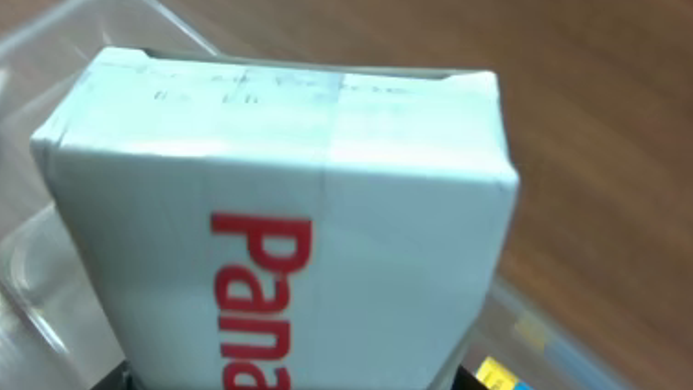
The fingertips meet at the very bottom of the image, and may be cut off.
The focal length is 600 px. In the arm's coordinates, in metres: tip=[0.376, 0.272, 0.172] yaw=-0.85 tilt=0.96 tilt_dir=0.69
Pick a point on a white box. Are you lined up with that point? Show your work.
White box: pixel (285, 197)
Spot straight below the gripper: (302, 386)
Offset right in the image ~ -0.004 m
Offset up in the image ~ 0.009 m
Image right, in the arm's axes = (cos(yaw), sin(yaw)) = (cos(-0.85), sin(-0.85)) = (0.660, -0.751)
Image up, in the arm's axes = (-sin(yaw), cos(yaw)) = (0.751, 0.660)
Move = offset right * image right + offset up * image up = -0.004 * (0.660, -0.751) + 0.009 * (0.751, 0.660) = (0.004, 0.009) m
Target = tip + move = (0.376, 0.272) + (0.004, 0.009) = (0.380, 0.281) m
Distance to move = sqrt(0.004**2 + 0.009**2) = 0.010 m
Lined up (within 0.02 m)? 0.010 < 0.02, so yes
